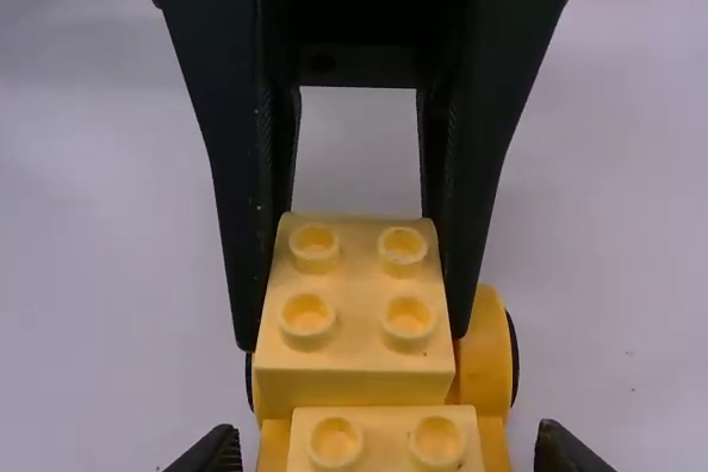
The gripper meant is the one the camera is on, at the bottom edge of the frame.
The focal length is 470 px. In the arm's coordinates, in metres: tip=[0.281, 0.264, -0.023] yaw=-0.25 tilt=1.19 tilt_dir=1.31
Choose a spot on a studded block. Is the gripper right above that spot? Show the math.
Studded block: pixel (385, 465)
Where the gripper would land: (386, 451)
Offset right in the image ≈ 0.000 m
Offset up in the image ≈ -0.010 m
Image right, in the arm's axes = (cos(yaw), sin(yaw)) = (cos(-0.25), sin(-0.25)) = (0.969, -0.247)
Image up, in the arm's axes = (-sin(yaw), cos(yaw)) = (0.247, 0.969)
Move = offset right × image right + offset up × image up = 0.000 × (0.969, -0.247) + (-0.010) × (0.247, 0.969) = (-0.002, -0.010) m
Target = tip + move = (0.281, 0.264) + (-0.002, -0.010) = (0.279, 0.254) m
Distance to move = √((-0.002)² + (-0.010)²) = 0.010 m
Lined up (within 0.02 m)? 0.010 < 0.02, so yes
